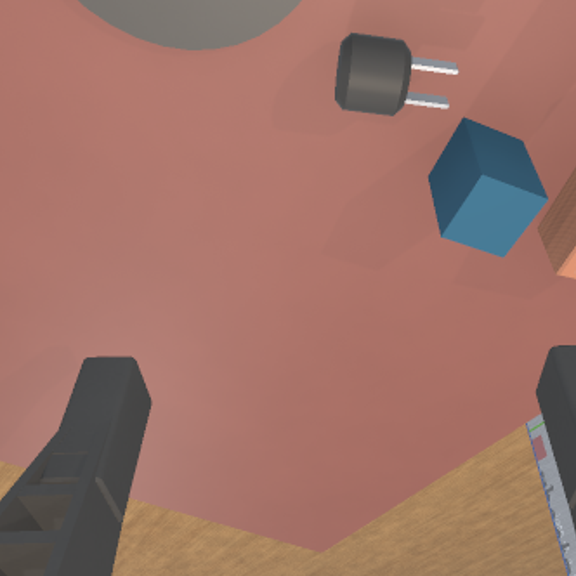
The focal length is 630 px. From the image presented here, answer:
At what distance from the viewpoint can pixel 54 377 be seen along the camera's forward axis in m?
0.356

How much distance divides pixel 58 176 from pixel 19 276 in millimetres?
64

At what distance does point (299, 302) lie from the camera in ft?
1.016

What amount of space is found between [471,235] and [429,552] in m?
2.631

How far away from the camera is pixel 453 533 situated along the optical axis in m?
2.429

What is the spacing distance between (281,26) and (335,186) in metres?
0.068

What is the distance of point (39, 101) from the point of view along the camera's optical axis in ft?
0.799

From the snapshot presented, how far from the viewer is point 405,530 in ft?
7.921

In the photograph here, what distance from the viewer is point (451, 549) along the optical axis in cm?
252.6

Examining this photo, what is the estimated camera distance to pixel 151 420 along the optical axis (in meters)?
0.382

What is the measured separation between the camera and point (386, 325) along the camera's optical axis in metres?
0.318

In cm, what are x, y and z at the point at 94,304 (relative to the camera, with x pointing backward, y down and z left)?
(-31.6, 0.8, 9.2)

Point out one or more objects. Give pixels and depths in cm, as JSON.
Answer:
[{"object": "block", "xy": [484, 188], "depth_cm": 21.1}, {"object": "charger", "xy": [382, 75], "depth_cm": 20.4}]

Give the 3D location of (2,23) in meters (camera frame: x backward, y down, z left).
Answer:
(-0.224, -0.089, 0.095)
